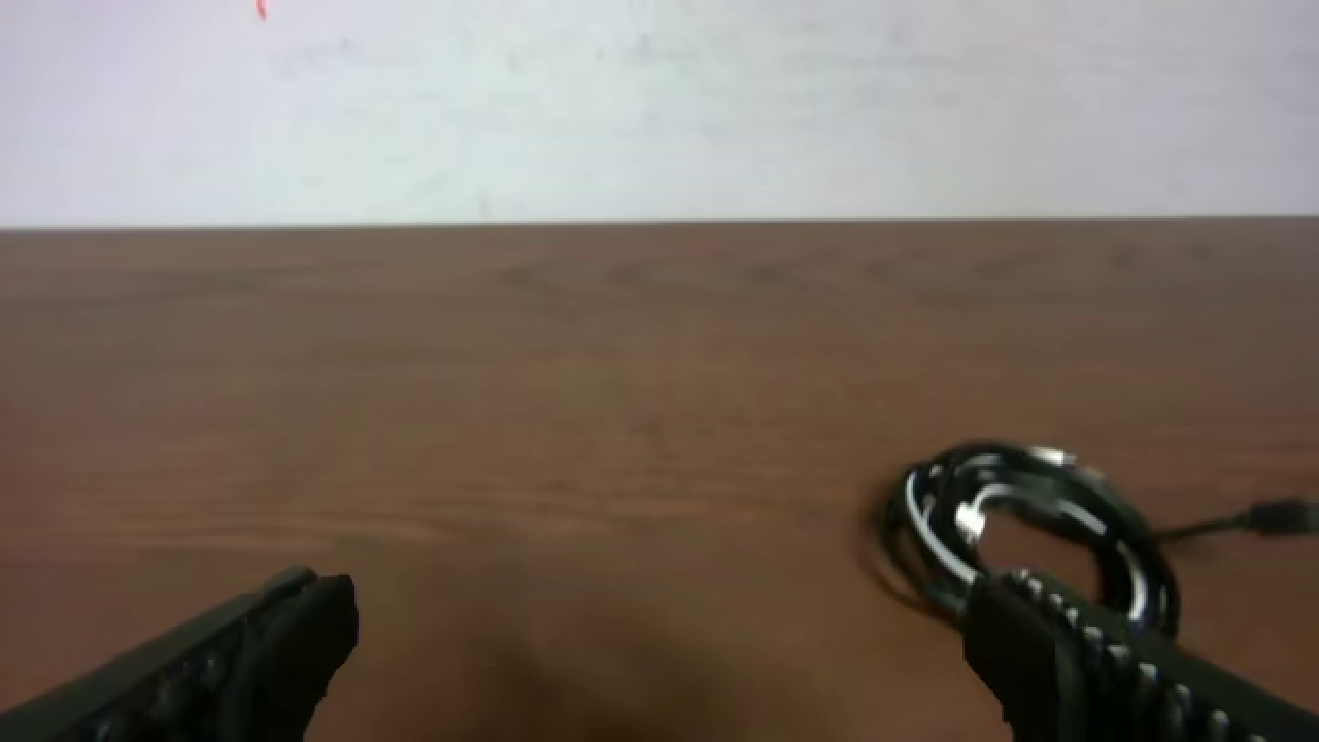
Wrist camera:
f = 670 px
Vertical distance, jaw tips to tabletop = 172 mm
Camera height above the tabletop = 256 mm
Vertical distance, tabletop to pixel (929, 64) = 138 mm
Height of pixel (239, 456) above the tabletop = 0 mm
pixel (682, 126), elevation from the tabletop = 83 mm
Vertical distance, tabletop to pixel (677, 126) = 82 mm
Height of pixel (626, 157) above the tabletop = 55 mm
